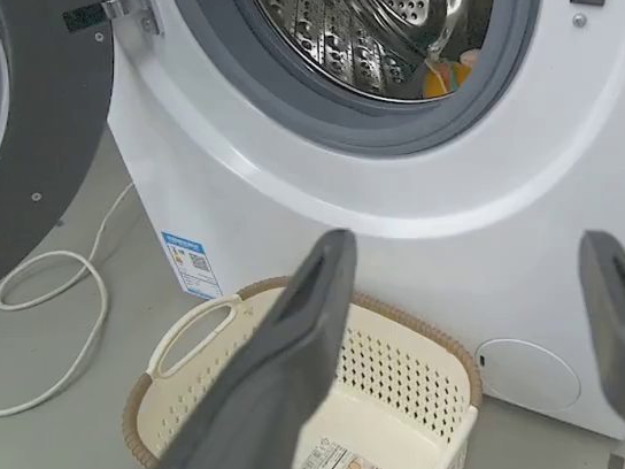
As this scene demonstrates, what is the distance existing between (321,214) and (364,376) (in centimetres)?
20.9

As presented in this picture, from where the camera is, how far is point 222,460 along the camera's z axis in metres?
0.071

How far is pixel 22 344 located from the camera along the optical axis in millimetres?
900

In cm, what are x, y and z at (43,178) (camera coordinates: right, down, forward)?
(-23.3, -5.0, 56.2)

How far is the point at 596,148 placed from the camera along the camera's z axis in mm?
365

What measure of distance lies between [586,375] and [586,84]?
30.0 cm

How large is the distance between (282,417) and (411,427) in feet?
1.988

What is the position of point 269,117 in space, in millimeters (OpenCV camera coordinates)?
(-41, -115, 576)

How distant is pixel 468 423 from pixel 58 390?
1.868 feet

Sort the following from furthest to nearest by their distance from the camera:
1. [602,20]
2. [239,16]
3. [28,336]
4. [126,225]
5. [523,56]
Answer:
[126,225] > [28,336] > [239,16] > [523,56] > [602,20]

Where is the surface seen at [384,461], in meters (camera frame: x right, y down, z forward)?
(0.078, 0.249, 0.625)

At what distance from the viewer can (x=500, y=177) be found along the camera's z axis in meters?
0.450

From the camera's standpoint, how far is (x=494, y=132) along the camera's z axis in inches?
16.97

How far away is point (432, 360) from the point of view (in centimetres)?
57.5

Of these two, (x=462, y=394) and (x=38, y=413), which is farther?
(x=38, y=413)

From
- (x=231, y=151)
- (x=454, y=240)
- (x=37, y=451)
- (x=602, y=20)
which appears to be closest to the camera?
(x=602, y=20)

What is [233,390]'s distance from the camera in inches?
3.17

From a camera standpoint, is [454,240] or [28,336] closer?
[454,240]

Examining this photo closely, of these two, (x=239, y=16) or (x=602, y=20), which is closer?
(x=602, y=20)

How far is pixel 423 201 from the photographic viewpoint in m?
0.517

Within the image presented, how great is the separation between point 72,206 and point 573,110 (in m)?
1.011

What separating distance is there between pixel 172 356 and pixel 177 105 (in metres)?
0.329

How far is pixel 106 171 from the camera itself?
1.249m
